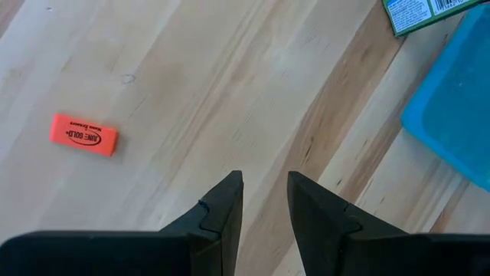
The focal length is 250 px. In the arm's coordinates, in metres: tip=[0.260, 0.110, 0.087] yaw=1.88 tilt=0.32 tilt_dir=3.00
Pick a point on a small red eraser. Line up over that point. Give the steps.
Small red eraser: at (77, 133)
Going straight down, the gripper lands at: (241, 155)
Gap right in the picture ~ -0.128 m
Gap up in the picture ~ 0.021 m
Picture right, in the arm's axes = (cos(yaw), sin(yaw)) = (cos(1.88), sin(1.88)) = (-0.304, 0.953)
Picture up, in the arm's axes = (-sin(yaw), cos(yaw)) = (-0.953, -0.304)
Move = gap right * picture right + gap up * picture up = -0.128 * (-0.304, 0.953) + 0.021 * (-0.953, -0.304) = (0.019, -0.128) m
Goal = tip + move = (0.260, 0.110) + (0.019, -0.128) = (0.279, -0.018) m
Length of the move = sqrt(0.019**2 + (-0.128)**2) = 0.129 m
Lined up before the move (within 0.02 m)? 0.129 >= 0.02, so no
